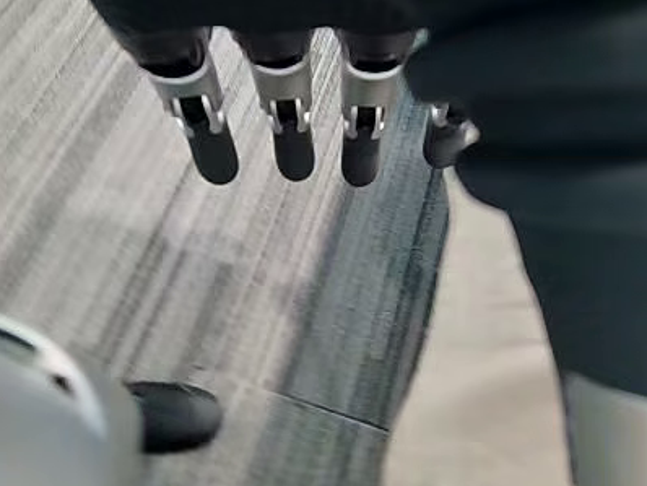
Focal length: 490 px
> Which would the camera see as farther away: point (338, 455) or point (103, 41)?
Point (103, 41).
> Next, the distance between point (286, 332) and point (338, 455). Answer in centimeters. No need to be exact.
Approx. 14 centimetres.
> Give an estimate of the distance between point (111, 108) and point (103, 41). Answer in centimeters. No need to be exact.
Approx. 9 centimetres.
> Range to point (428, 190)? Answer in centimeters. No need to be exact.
Approx. 62 centimetres.
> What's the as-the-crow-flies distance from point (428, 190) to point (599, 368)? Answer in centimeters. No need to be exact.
Approx. 57 centimetres.
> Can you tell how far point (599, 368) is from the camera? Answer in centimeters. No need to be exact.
Approx. 7 centimetres.
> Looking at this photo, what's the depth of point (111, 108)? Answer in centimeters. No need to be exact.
Approx. 58 centimetres.
